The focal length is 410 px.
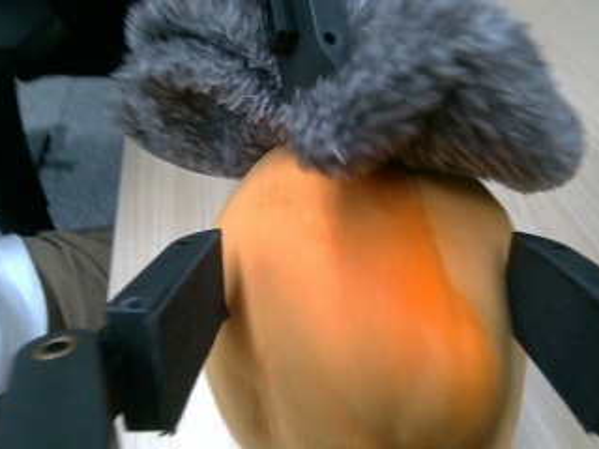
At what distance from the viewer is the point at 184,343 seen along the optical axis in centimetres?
7.4

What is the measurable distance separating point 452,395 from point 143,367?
0.058 metres

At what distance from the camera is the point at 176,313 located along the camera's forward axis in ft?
0.233

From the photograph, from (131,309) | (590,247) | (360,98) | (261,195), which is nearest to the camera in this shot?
(131,309)

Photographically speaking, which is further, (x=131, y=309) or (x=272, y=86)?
(x=272, y=86)

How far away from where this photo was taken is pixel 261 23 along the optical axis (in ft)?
0.390

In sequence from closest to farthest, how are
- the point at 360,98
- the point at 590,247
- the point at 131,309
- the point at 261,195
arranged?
the point at 131,309 → the point at 360,98 → the point at 261,195 → the point at 590,247

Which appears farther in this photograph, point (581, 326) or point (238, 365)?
point (238, 365)

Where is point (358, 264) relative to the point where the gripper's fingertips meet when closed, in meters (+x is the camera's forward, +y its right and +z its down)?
(-0.011, -0.001, 0.003)

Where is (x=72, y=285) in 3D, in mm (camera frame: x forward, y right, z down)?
(333, -180, 48)

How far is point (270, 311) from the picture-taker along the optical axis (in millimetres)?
105

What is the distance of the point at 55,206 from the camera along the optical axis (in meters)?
1.189

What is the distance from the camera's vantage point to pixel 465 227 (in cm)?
9.2

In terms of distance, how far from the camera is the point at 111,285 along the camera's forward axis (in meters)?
0.241

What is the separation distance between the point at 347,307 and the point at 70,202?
129.1 centimetres

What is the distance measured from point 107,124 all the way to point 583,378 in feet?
5.154

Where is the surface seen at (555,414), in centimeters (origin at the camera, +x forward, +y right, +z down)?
(18.3, 12.0, 8.9)

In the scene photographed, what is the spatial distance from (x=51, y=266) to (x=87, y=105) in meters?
1.364

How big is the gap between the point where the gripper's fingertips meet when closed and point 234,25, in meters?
0.073

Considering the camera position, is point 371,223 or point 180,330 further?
point 371,223

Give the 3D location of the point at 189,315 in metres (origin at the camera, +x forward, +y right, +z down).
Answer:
(0.077, -0.020, 0.017)

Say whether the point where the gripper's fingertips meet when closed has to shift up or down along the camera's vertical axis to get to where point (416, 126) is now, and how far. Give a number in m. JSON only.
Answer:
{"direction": "up", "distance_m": 0.030}

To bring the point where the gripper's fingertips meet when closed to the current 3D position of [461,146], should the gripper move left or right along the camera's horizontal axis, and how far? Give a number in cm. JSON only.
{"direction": "right", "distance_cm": 2.5}

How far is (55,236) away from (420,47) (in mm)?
383

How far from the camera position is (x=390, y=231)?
0.104m

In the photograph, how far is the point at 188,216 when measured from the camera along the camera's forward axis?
269mm

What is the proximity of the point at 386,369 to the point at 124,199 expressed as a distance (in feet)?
0.785
